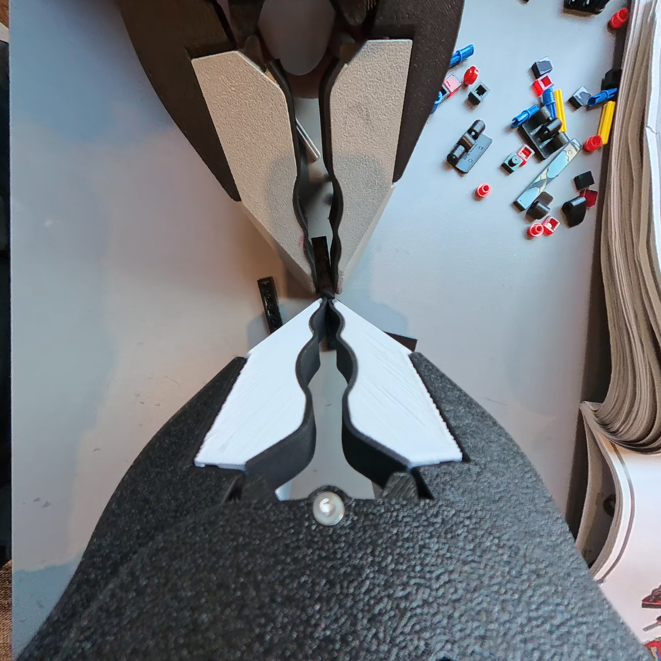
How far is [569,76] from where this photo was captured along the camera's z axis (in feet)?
0.522

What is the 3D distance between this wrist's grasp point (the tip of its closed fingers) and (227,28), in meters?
0.107

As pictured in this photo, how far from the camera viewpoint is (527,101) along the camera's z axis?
0.523ft

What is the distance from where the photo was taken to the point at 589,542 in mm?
165

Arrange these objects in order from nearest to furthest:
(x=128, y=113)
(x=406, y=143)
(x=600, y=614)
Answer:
(x=600, y=614) < (x=406, y=143) < (x=128, y=113)

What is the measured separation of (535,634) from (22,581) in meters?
0.268

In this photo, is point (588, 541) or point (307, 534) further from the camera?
point (588, 541)

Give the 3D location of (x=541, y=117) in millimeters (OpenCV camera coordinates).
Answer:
(117, -119, 155)

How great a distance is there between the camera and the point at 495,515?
54 millimetres

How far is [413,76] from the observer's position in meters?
0.087

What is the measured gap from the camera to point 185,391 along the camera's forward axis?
162 mm

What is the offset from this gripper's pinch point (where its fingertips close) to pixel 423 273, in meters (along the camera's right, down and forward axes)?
(0.055, -0.020, 0.011)

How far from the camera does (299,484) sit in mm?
168

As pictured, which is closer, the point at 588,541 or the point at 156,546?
the point at 156,546

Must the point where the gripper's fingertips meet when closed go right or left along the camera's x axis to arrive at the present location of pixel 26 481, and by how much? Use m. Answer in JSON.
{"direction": "left", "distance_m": 0.177}

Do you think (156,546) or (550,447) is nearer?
(156,546)

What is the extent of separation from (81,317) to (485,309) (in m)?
0.235

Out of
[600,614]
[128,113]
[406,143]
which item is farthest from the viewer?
[128,113]

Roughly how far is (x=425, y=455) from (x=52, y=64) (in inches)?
10.17

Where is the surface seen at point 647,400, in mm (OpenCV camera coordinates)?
(154, 34, 135)

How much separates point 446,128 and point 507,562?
195 mm

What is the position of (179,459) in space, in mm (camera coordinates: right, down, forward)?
(-35, 29, 63)

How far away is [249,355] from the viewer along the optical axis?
9.8 cm

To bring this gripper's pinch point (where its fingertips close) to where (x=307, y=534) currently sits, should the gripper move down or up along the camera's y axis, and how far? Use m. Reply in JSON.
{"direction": "down", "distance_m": 0.049}

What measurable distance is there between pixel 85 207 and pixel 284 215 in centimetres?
12.7

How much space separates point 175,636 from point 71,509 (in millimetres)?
193

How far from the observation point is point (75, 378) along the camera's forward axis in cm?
16.0
